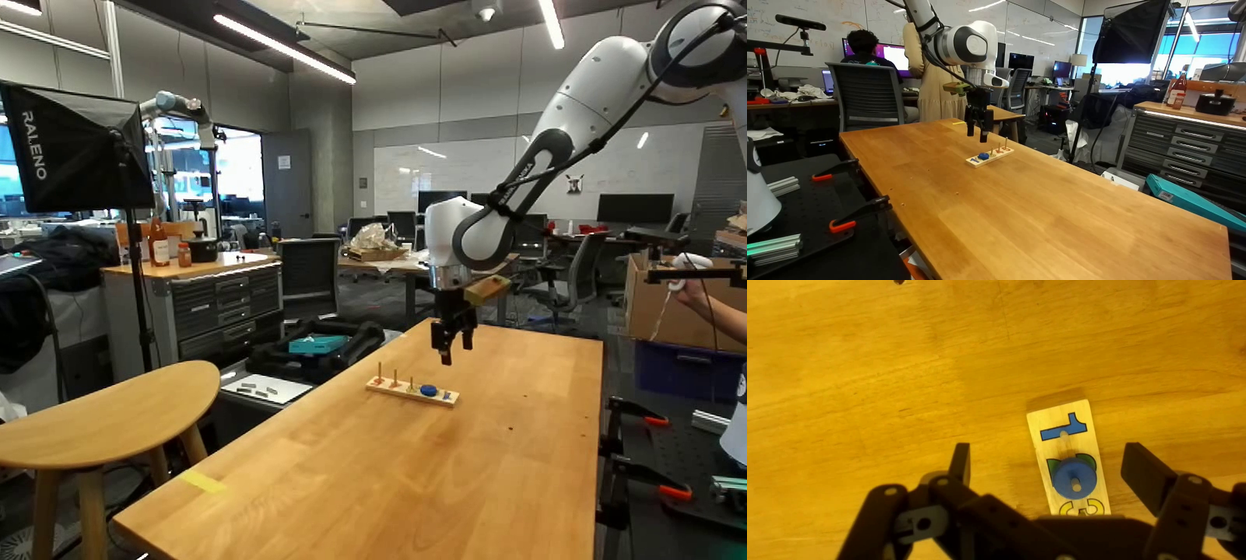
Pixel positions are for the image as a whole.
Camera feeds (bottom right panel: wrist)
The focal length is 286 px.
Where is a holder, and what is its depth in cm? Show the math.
Position in the image: (1045, 416)
Opposite edges: (1038, 464), (1099, 452)
Span in pixels = sqrt((1099 - 1038)^2 + (464 - 452)^2) = 62 px
Actual span: about 5.4 cm
Depth = focal length * actual span / span in pixels = 286 * 5.4 / 62 = 24.9 cm
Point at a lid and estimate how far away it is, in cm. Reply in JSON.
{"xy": [1065, 478], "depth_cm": 24.6}
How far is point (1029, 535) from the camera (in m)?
0.08
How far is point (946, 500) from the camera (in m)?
0.10
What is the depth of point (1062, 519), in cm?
9.7
